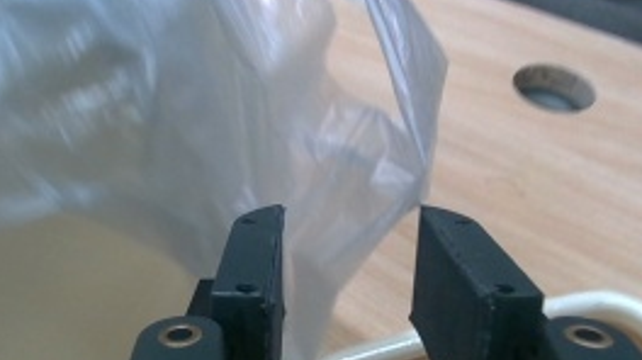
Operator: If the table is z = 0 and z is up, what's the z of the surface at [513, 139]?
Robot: around 0.0cm
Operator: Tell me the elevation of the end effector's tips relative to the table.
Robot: around 10.5cm
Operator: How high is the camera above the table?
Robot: around 19.5cm
